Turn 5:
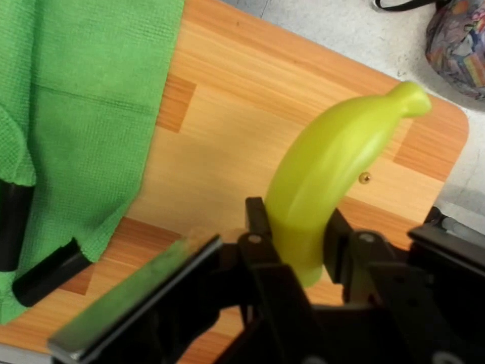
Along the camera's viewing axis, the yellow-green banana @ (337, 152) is 14 cm out.
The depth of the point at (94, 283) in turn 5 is 23 cm.
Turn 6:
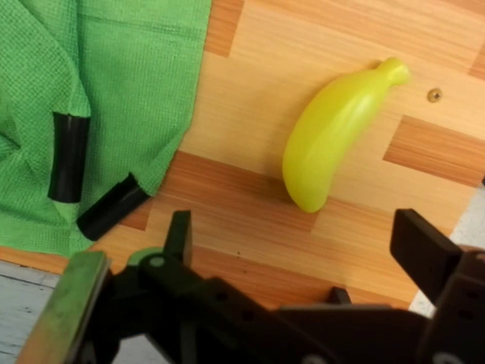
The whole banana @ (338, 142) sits 20 cm from the camera.
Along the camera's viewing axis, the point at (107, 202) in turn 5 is 22 cm out.
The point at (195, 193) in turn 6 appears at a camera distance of 24 cm.
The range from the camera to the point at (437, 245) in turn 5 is 12 cm.
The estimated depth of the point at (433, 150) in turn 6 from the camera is 23 cm.
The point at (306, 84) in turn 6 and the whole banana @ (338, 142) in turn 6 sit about 4 cm from each other.
